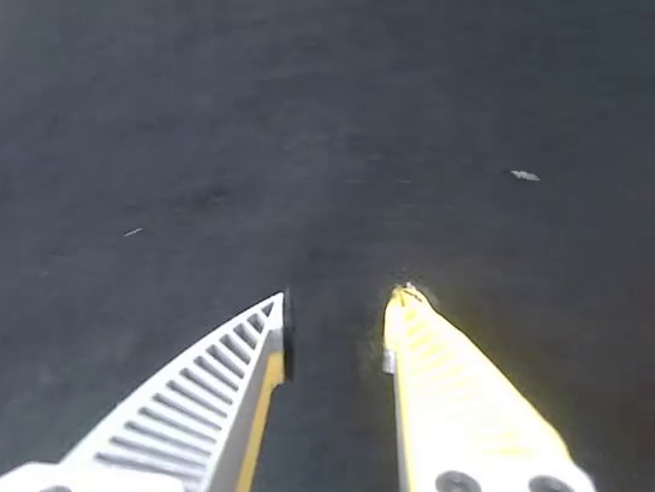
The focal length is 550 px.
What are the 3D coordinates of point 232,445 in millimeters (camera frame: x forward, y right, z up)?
(90, -15, -32)

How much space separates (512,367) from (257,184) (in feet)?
0.29

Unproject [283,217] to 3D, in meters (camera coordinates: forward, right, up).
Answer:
(0.165, -0.013, 0.009)

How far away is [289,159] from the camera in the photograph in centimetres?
17.0

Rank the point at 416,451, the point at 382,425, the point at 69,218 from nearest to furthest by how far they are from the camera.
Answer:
1. the point at 416,451
2. the point at 382,425
3. the point at 69,218

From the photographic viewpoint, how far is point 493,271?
15.8 centimetres

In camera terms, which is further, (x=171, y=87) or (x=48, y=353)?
(x=171, y=87)

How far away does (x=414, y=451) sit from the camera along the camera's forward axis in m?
0.09

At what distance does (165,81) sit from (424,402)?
13.7 centimetres

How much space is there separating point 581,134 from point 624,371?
7.0 centimetres

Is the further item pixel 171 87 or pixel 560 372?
pixel 171 87

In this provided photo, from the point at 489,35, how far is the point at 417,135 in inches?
1.74

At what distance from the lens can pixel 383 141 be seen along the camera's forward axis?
0.17 m

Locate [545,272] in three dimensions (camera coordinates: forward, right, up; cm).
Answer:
(15.7, 6.1, -0.7)

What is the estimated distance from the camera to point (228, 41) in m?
0.18

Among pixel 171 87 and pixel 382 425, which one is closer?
pixel 382 425

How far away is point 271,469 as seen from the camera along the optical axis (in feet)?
0.48

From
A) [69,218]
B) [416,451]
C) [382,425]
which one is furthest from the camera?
[69,218]

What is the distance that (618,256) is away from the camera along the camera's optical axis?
0.516 feet

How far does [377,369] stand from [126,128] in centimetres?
11.0

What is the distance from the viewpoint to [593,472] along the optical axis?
142 mm

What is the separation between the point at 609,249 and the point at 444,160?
5.3 centimetres

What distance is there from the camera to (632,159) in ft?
0.54
